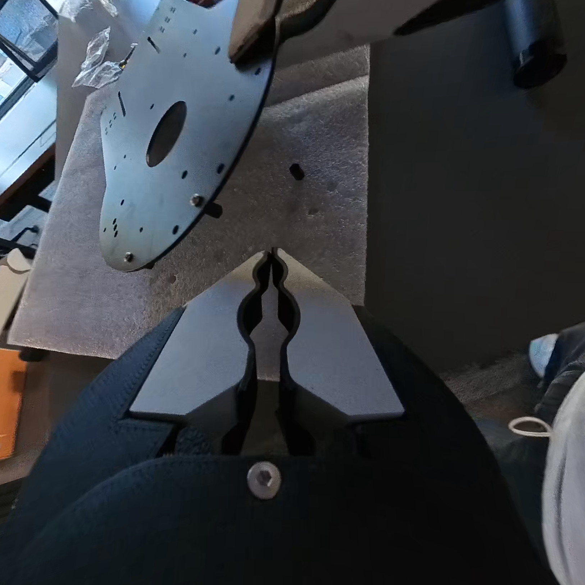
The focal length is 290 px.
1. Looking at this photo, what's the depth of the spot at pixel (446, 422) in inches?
Its depth is about 2.6 in.
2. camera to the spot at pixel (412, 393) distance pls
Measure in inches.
Roughly 2.8 in from the viewpoint.
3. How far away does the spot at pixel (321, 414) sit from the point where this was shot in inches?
It's roughly 2.7 in from the lens.
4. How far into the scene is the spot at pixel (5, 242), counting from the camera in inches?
That's 77.3 in.
